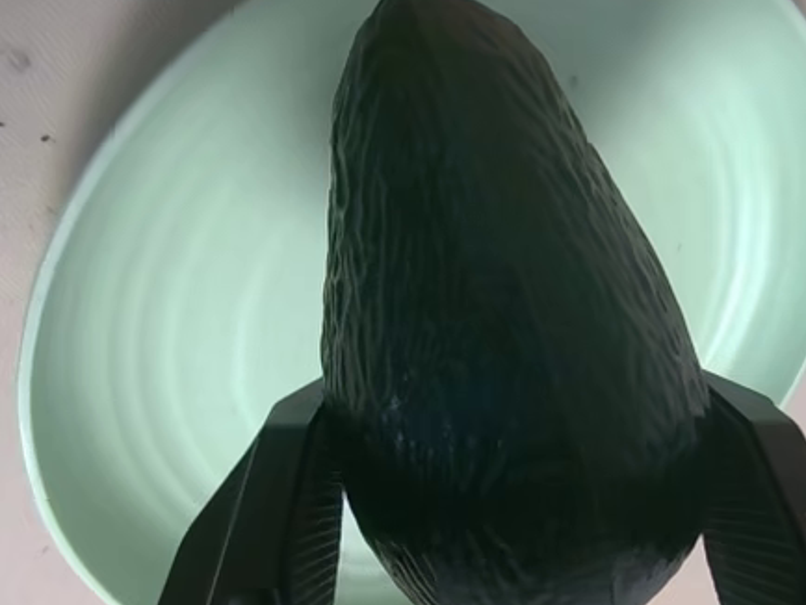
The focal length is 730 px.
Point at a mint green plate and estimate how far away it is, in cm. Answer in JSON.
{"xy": [173, 321], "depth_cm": 15.7}
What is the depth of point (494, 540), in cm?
8.8
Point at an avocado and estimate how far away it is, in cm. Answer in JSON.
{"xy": [515, 388], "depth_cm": 8.4}
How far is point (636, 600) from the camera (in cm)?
9.6
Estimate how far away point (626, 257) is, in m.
0.09
